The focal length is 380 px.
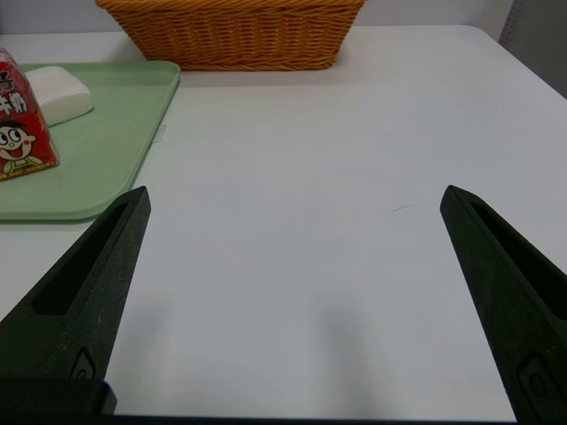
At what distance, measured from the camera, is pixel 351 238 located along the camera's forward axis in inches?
10.03

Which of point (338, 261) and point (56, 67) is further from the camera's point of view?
point (56, 67)

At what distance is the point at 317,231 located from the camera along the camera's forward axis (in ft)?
0.853

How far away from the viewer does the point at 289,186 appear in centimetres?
29.6

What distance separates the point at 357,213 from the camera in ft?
0.897

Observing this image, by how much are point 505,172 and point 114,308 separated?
312 millimetres

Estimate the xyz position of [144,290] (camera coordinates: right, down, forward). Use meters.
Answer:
(-0.082, 0.046, 0.221)

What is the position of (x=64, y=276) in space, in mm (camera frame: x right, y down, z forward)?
(-48, 14, 80)

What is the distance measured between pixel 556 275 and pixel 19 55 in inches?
25.17

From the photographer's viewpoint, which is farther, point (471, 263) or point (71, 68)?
point (71, 68)

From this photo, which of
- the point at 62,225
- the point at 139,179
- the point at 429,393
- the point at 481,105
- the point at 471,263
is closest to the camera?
the point at 471,263

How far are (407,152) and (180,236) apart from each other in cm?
20.0

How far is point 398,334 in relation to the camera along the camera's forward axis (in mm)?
204

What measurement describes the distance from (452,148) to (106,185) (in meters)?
0.288

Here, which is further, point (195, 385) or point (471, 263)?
point (195, 385)

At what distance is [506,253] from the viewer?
9.0 cm

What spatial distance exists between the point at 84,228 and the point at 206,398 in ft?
0.501

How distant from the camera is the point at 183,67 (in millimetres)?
454

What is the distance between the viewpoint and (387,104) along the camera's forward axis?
1.291 feet

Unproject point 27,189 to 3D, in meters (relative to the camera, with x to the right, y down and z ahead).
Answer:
(-0.201, -0.018, 0.287)

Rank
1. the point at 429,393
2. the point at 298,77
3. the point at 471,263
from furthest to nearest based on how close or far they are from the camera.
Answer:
the point at 298,77
the point at 429,393
the point at 471,263

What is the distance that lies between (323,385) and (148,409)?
0.083 m

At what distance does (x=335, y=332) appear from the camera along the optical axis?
204 millimetres
